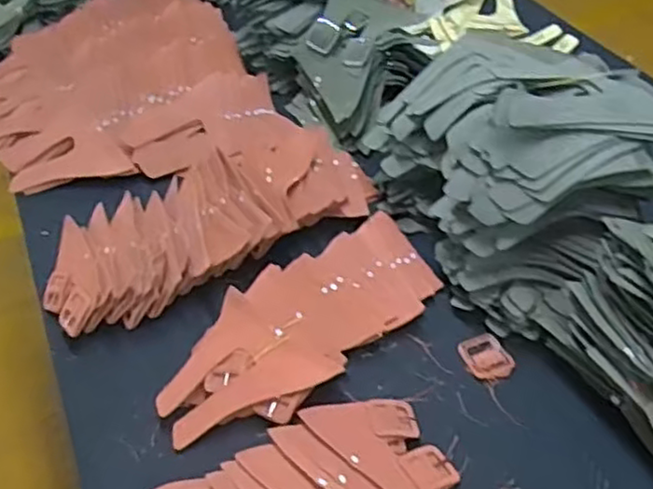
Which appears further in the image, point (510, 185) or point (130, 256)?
point (130, 256)

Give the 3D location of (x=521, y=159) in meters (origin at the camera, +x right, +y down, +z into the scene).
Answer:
(0.190, -0.083, 0.661)

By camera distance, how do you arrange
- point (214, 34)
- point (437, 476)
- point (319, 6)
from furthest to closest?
point (214, 34) → point (319, 6) → point (437, 476)

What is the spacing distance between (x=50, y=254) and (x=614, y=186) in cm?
72.3

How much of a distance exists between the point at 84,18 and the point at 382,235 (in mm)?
724

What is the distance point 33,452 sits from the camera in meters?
1.602

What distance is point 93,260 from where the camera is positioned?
841 millimetres

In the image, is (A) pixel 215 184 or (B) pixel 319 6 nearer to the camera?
(A) pixel 215 184

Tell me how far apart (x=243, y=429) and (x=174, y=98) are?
565mm

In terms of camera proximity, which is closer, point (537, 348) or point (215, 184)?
point (537, 348)

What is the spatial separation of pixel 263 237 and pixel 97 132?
35.7 cm

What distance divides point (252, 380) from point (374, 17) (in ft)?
1.983

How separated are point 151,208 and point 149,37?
422 millimetres

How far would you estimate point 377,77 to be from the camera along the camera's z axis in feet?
3.331

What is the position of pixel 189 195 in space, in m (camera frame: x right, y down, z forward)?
(-0.178, -0.064, 0.886)

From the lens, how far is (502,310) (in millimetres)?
757

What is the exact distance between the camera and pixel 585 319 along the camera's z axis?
657 millimetres

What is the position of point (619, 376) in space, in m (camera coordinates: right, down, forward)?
(0.277, 0.125, 0.642)

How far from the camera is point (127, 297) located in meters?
0.810

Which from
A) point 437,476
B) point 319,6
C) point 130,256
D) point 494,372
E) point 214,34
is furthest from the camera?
point 214,34

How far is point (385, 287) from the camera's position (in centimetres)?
82.2

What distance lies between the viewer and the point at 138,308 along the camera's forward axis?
82.2 centimetres

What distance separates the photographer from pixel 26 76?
1162mm
